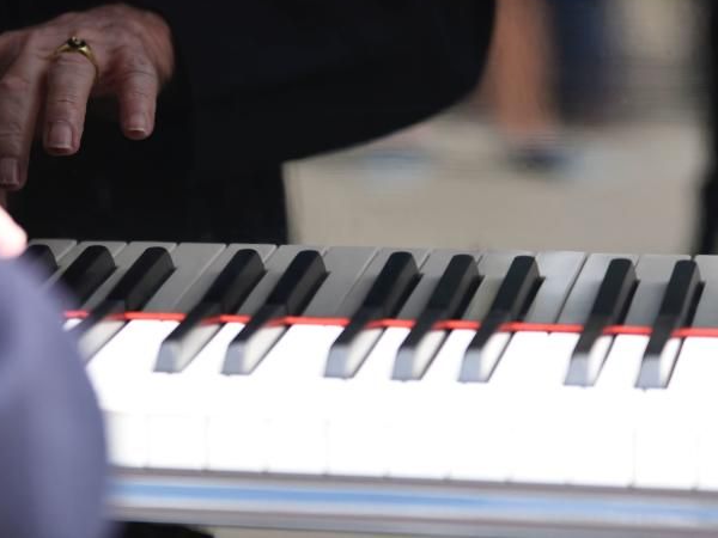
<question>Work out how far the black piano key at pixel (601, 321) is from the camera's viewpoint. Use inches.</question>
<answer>41.0</answer>
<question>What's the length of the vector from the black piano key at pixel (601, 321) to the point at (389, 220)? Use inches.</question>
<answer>3.8</answer>
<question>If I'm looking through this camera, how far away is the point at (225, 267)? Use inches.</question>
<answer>43.2</answer>
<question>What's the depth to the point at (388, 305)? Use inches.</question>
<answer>42.0</answer>
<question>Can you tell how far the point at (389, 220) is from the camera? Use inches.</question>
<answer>42.3</answer>
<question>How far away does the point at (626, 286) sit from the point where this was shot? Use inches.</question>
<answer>41.7</answer>
